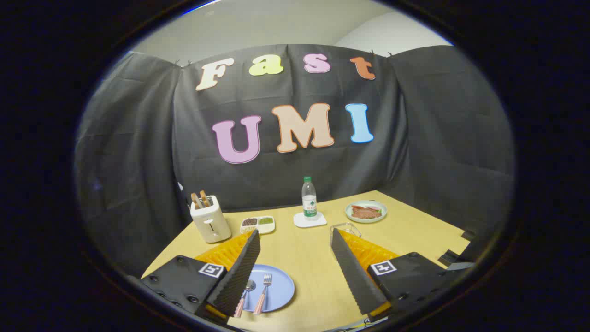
Between the point at (380, 249) and the white coaster at (307, 222), the nearer to the camera turns out to be the point at (380, 249).
The pale wooden bench at (309, 258) lies at a distance from the white toaster at (210, 222) of about 387 mm.
In this image, the depth of the pale wooden bench at (309, 258) is roughly 416 mm.
A string stretched from the white coaster at (307, 222) to the point at (291, 243) would measure 162 mm.
The depth of the white toaster at (210, 222) is 473 mm.
